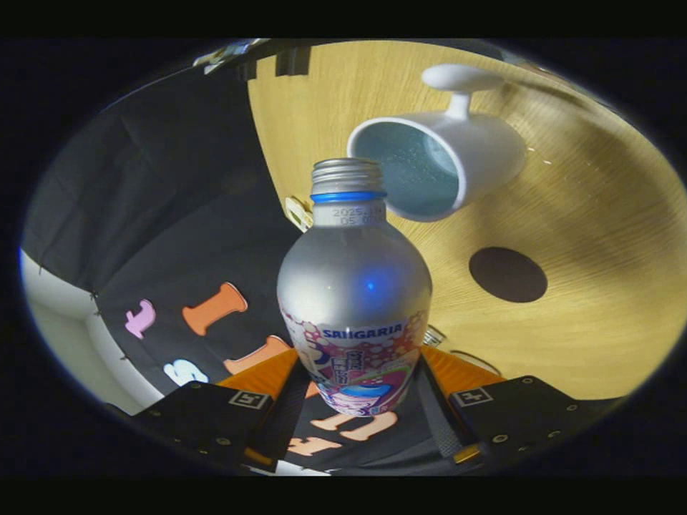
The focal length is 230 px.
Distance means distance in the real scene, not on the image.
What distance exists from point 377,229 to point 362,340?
0.148ft

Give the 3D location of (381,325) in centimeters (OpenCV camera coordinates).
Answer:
(1.2, 2.6, 7.4)

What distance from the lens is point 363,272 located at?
0.073 m

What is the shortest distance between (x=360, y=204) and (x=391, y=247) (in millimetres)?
20

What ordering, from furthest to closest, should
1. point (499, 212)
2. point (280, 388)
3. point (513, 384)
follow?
point (499, 212) → point (280, 388) → point (513, 384)

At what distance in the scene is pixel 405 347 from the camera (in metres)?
0.084

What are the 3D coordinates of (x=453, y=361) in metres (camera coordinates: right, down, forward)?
(0.057, 0.062, 0.098)

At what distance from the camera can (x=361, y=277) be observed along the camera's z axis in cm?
7.3

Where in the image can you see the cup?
(440, 161)

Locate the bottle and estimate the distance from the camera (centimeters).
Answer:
[353, 286], 7.2 centimeters

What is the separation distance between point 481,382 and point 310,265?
0.095 metres

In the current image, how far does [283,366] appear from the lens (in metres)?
0.104

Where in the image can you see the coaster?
(507, 274)

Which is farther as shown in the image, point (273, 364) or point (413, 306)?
point (273, 364)

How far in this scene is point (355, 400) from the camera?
0.094 meters

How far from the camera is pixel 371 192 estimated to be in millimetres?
77

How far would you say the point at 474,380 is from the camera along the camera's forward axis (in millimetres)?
77

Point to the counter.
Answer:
(605, 236)

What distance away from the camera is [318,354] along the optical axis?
8.4 cm

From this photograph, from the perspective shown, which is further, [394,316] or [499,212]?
[499,212]
